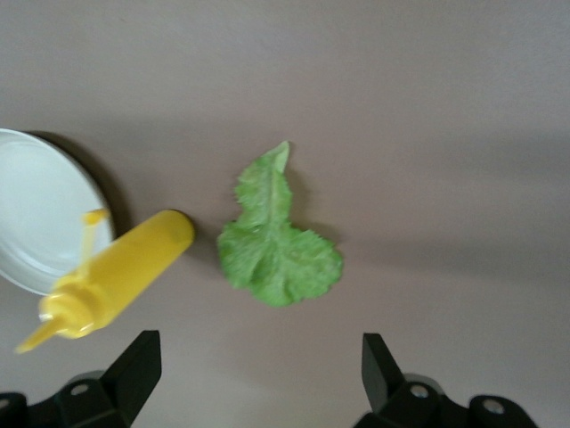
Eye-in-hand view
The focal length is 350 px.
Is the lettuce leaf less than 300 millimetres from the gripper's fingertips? yes
